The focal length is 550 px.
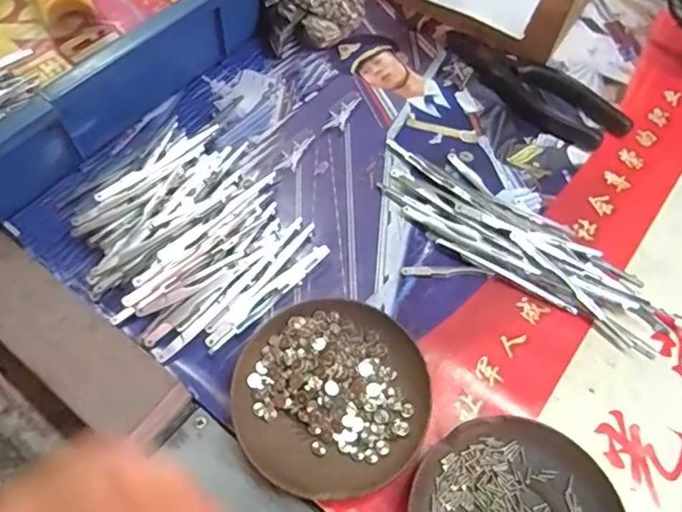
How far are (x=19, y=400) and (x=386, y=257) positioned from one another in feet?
0.82

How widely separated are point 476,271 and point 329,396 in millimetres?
137

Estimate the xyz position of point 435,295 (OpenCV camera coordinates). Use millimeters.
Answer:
(64, 27, 373)

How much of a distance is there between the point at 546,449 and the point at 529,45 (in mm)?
324

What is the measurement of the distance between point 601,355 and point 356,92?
0.28m

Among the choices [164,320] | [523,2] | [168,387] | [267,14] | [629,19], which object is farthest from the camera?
[629,19]

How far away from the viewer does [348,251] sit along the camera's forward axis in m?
0.39

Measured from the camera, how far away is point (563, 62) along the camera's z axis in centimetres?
48.4

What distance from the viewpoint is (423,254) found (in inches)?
15.24

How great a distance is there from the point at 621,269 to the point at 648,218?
5.8cm

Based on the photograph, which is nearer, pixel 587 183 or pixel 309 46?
pixel 587 183

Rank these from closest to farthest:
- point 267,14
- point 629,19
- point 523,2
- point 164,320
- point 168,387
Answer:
point 168,387 < point 164,320 < point 523,2 < point 267,14 < point 629,19

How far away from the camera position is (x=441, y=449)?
312 millimetres

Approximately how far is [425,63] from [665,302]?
27.1 cm

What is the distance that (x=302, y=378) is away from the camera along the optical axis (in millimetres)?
325

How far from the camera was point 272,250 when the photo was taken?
0.38 m

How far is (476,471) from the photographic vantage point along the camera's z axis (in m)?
0.31

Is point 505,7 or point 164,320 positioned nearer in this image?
point 164,320

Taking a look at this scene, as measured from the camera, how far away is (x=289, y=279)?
1.211ft

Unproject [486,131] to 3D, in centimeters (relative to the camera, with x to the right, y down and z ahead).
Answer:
(11.9, -10.2, 44.6)

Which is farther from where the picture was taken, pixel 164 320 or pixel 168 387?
pixel 164 320

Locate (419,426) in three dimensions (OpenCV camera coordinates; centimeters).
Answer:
(4.5, 9.8, 31.6)

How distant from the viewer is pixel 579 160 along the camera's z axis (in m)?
0.43
